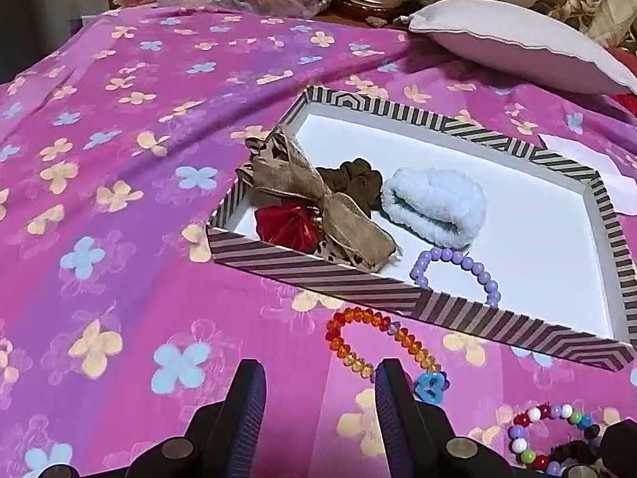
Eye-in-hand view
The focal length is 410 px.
1. After the wrist spins the camera half a turn around its viewing axis, where would the pale fluffy scrunchie be relative to the burlap bow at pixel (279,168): left or right?
left
2. From the camera's viewpoint, should the pale fluffy scrunchie be moved right or left to close the sideways gap to the burlap bow?
left
3. Would a gripper entering from the right border of the photo reach the pillow at pixel (501,36) sooner than one entering from the left border?
yes
